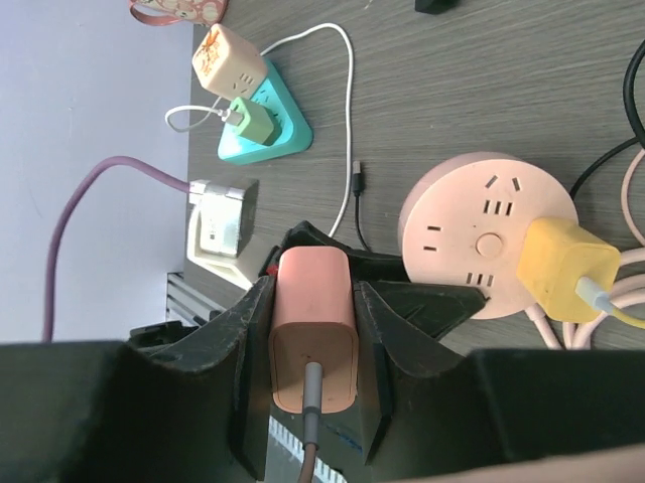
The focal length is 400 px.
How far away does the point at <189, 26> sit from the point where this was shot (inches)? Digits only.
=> 28.2
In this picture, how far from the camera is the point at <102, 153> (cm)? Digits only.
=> 66.8
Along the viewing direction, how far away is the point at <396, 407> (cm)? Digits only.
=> 7.2
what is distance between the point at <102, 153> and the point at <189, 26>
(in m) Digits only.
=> 0.282
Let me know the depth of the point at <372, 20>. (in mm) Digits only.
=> 365
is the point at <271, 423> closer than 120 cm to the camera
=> Yes.
